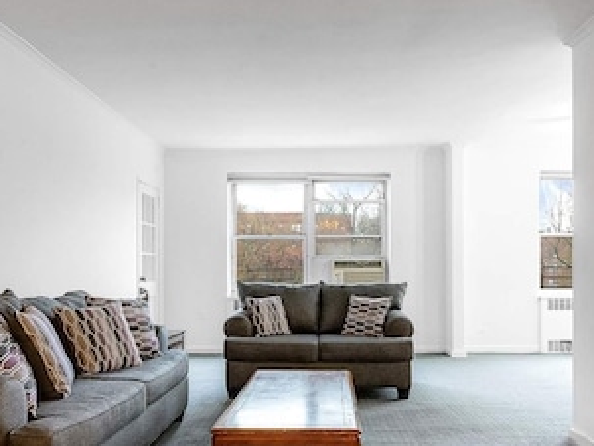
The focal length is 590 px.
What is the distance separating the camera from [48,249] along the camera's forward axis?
14.2ft

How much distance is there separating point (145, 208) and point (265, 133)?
1661 mm

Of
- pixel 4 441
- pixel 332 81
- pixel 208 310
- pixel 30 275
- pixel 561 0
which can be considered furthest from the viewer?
pixel 208 310

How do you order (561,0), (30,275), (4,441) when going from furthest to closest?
(30,275) → (561,0) → (4,441)

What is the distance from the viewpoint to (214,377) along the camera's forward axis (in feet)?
19.2

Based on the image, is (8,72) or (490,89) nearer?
(8,72)

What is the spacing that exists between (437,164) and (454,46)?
3.49 metres

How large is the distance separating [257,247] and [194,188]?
1.10 meters

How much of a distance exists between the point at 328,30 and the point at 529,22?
1.24 meters

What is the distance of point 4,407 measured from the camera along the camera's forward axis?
219 centimetres

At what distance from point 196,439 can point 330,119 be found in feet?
11.6

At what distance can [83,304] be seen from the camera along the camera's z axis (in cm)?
406

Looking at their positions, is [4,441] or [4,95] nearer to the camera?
[4,441]

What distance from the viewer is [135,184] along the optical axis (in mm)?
6422

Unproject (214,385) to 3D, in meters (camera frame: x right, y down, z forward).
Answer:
(-0.78, 1.55, 5.45)

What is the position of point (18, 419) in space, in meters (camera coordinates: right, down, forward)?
(-1.08, 0.77, 2.25)

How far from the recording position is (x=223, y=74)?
184 inches

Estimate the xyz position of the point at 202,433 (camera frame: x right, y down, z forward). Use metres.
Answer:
(-0.64, 1.42, 3.87)

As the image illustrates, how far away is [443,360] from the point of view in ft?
22.5

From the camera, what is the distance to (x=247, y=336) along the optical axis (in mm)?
5125

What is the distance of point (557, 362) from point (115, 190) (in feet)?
17.0

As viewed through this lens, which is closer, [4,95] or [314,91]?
[4,95]

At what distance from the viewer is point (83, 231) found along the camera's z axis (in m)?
5.00
